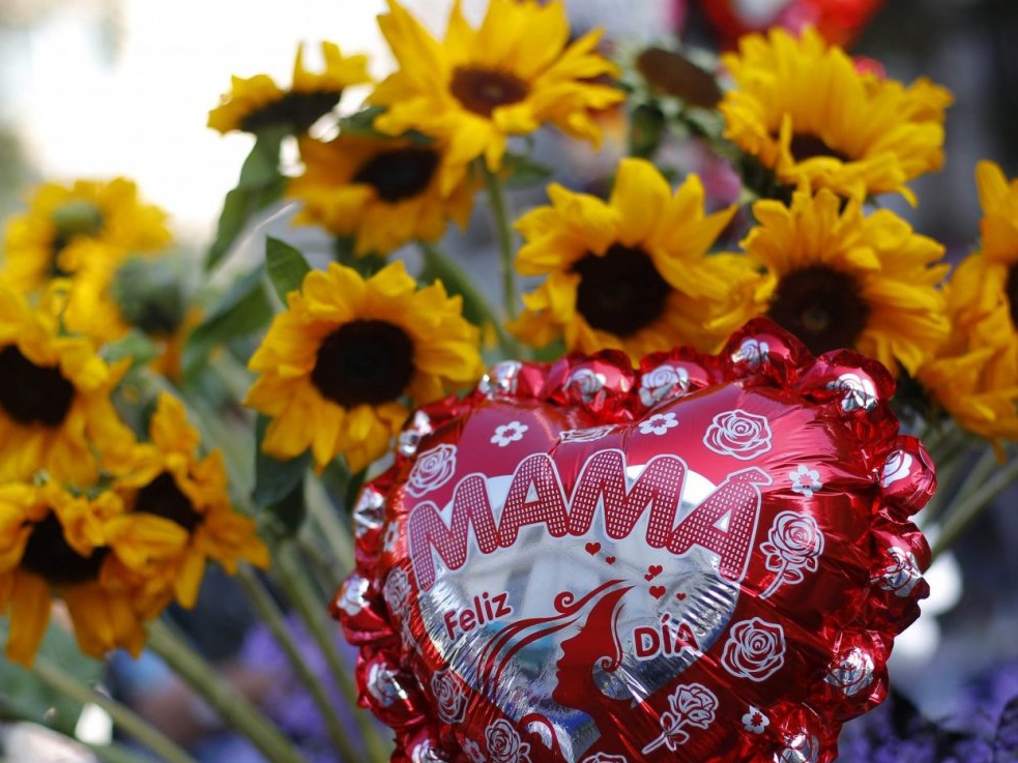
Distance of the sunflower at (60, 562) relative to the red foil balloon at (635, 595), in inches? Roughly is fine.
11 inches.
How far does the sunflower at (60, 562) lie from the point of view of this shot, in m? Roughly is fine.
0.92 meters.
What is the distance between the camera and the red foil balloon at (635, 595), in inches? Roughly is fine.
31 inches.
